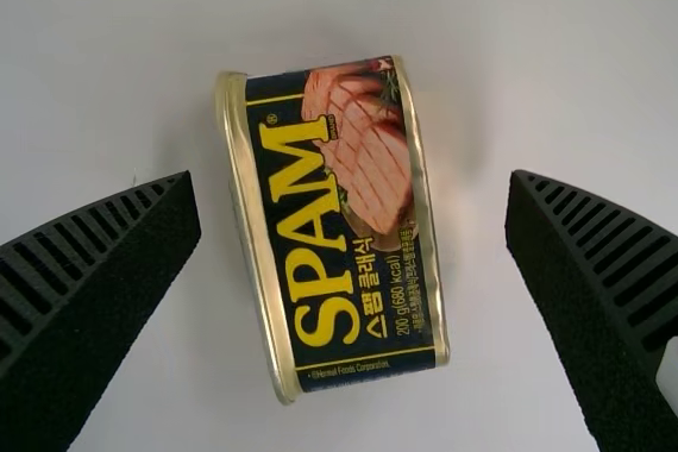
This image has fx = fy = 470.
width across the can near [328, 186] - 5.2 cm.
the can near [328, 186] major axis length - 8.8 cm.
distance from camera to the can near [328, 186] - 12.3 cm.
